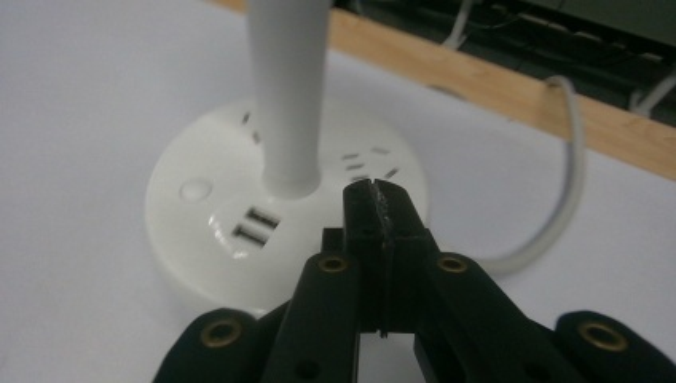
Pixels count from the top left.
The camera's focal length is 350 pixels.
depth reading for point (42, 88) ... 0.208 m
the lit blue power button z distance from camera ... no lit blue power button in this image
round button pixel ... (195, 190)
the white stem depth (from camera) ... 0.102 m
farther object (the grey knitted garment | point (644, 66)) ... no grey knitted garment in this image
Euclidean distance point (386, 40) to point (39, 308) ... 0.309 m
